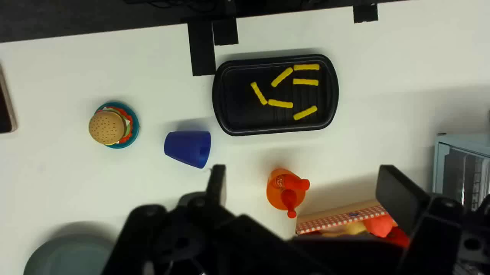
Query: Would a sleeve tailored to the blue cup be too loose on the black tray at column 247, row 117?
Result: no
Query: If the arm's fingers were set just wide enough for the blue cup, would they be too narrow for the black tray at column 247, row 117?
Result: yes
